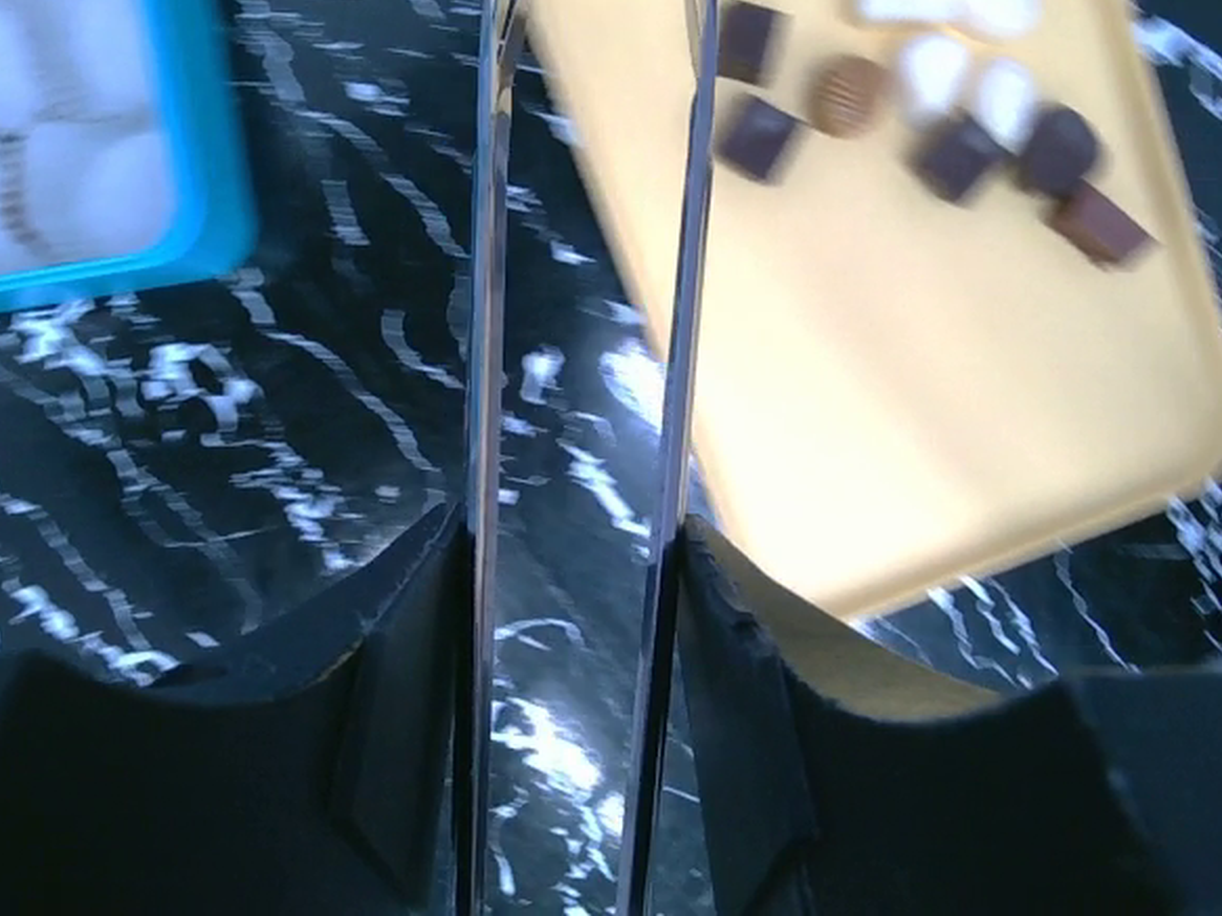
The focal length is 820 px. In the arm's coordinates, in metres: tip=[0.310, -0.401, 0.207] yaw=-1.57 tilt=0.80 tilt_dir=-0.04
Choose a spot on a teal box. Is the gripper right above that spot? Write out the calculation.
Teal box: at (189, 99)
Where the gripper would land: (558, 435)
Gap right in the picture ≈ -0.131 m
Gap up in the picture ≈ 0.120 m
Picture right, in the arm's axes = (cos(yaw), sin(yaw)) = (cos(-1.57), sin(-1.57)) = (0.001, -1.000)
Picture up, in the arm's axes = (-sin(yaw), cos(yaw)) = (1.000, 0.001)
Move = gap right × picture right + gap up × picture up = -0.131 × (0.001, -1.000) + 0.120 × (1.000, 0.001) = (0.120, 0.131) m
New position = tip + move = (0.310, -0.401) + (0.120, 0.131) = (0.430, -0.270) m
Distance to move = √(0.120² + 0.131²) = 0.178 m
Lined up (within 0.02 m)? 0.178 ≥ 0.02, so no
